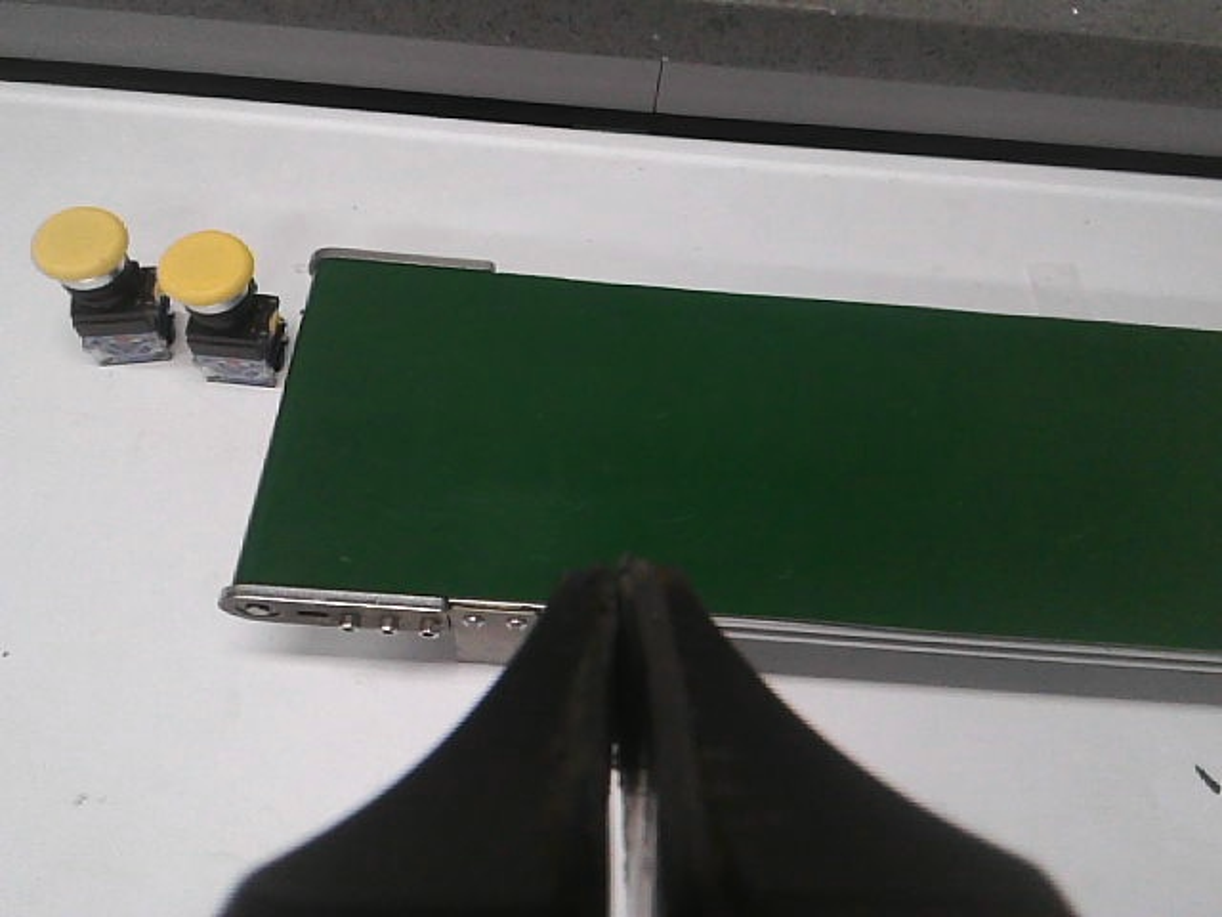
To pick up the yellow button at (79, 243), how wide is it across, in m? 0.04
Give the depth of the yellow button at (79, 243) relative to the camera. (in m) 0.39
